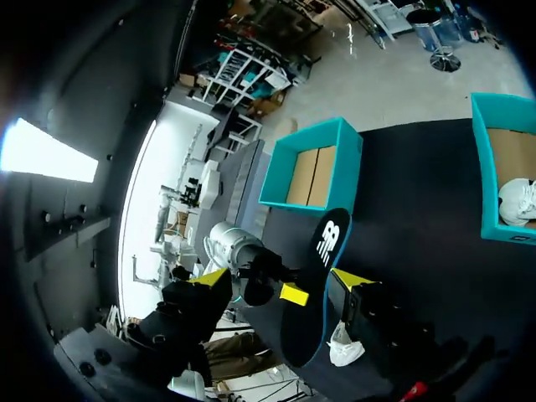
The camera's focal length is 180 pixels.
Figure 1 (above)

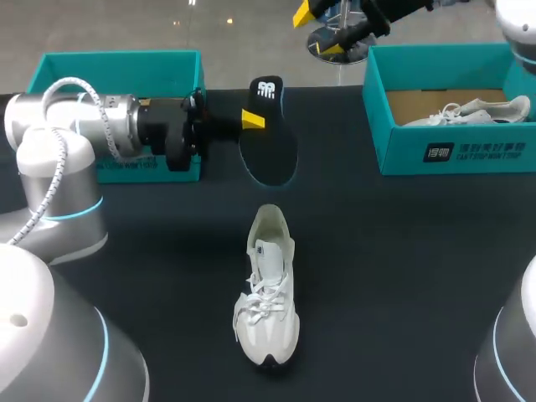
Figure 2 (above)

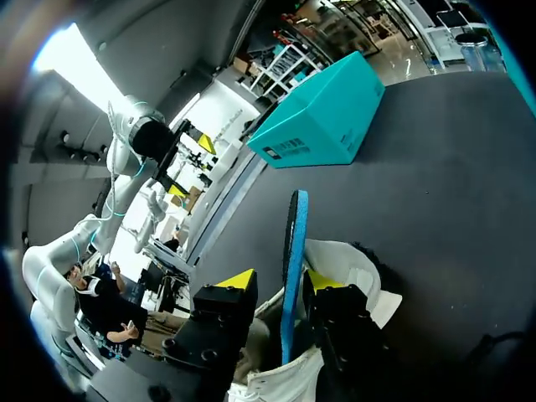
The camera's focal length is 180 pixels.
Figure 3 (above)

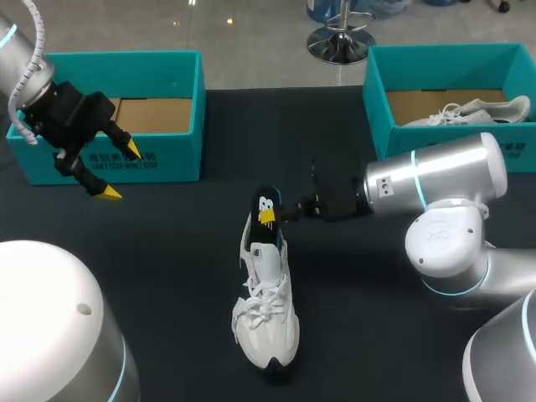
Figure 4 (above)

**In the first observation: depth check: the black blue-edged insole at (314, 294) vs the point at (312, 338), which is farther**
point at (312, 338)

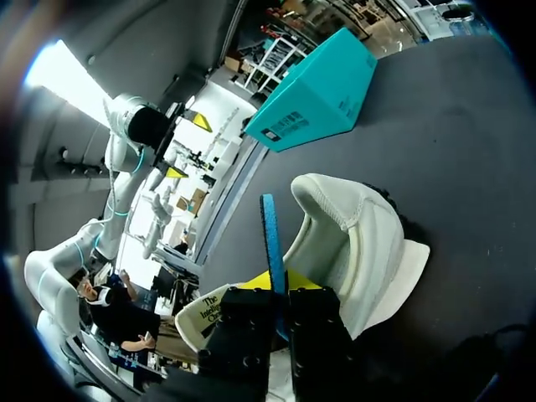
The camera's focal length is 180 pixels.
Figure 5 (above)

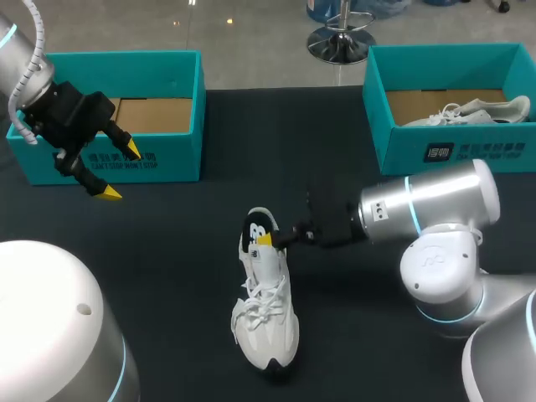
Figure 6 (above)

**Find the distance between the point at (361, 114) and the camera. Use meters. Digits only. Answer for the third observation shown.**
0.31

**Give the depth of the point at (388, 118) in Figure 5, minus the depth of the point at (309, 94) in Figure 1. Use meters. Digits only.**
-2.15

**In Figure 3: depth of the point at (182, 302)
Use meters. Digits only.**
3.23

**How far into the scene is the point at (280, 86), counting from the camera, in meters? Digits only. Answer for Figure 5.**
0.57

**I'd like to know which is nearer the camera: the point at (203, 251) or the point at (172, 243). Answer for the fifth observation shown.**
point at (203, 251)

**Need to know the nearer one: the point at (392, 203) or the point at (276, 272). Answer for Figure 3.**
point at (392, 203)

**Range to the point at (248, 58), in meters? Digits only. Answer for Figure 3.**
3.16

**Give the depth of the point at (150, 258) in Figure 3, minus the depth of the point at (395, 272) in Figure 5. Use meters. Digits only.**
1.45

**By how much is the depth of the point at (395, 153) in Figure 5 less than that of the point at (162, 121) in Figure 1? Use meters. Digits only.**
3.27

